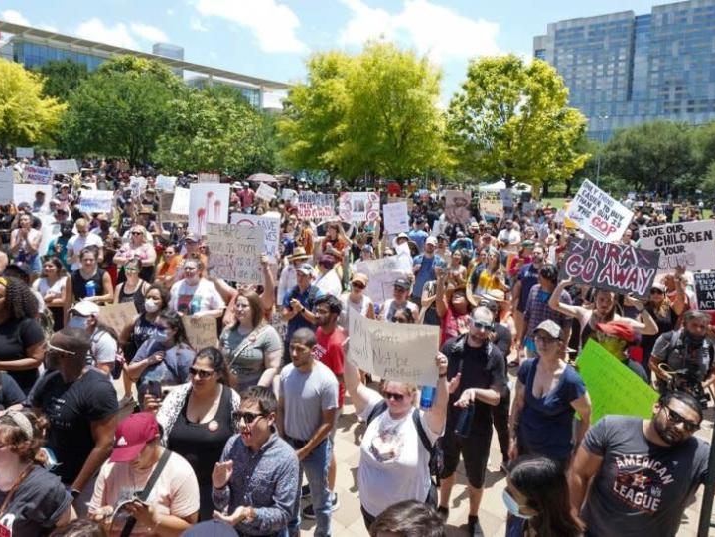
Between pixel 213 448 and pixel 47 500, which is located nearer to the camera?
pixel 47 500

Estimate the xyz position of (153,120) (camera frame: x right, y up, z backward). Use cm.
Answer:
(-1422, 1029, -4339)

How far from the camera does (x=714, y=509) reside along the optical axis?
17.0ft

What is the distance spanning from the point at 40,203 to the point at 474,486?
1193 centimetres

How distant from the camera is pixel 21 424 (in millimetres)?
3105

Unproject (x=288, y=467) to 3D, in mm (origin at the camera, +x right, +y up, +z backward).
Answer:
(-380, -1100, -3425)

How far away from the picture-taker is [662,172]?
249 ft

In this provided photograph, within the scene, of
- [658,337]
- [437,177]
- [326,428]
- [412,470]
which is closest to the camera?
[412,470]

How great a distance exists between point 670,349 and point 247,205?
19.7 metres

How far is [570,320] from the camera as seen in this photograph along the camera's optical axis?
25.5ft

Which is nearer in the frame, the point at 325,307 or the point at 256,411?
the point at 256,411

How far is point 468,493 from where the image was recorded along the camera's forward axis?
18.3 ft

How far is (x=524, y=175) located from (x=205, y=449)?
3338 centimetres

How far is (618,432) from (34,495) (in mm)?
3012

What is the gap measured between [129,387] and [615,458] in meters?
4.49

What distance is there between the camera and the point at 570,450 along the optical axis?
4489 millimetres

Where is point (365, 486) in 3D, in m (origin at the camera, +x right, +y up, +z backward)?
(0.05, -1.36, -3.87)

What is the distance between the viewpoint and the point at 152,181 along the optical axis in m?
32.5

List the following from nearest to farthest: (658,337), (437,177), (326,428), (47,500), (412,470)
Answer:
1. (47,500)
2. (412,470)
3. (326,428)
4. (658,337)
5. (437,177)

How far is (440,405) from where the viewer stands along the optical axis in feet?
12.6

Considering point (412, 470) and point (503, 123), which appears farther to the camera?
point (503, 123)

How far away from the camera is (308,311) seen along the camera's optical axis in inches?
261

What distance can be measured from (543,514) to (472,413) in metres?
1.98
